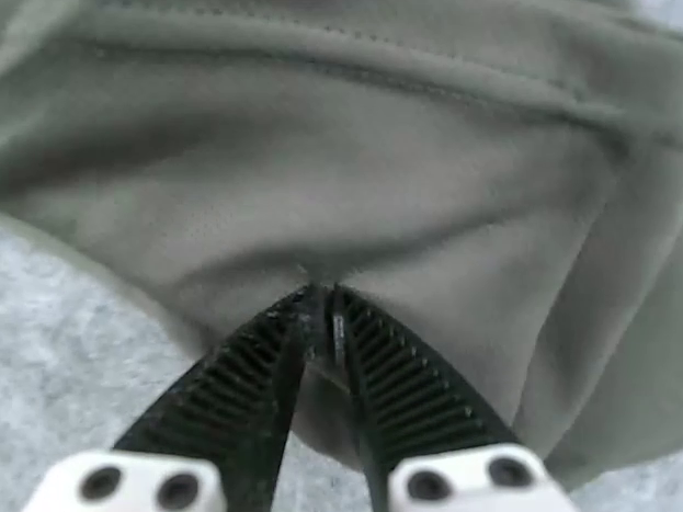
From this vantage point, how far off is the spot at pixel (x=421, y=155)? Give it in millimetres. 112 mm
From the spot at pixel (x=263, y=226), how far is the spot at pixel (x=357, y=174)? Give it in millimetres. 25 mm
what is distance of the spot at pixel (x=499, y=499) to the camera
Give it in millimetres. 72 mm
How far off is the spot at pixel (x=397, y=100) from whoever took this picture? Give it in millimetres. 107 mm
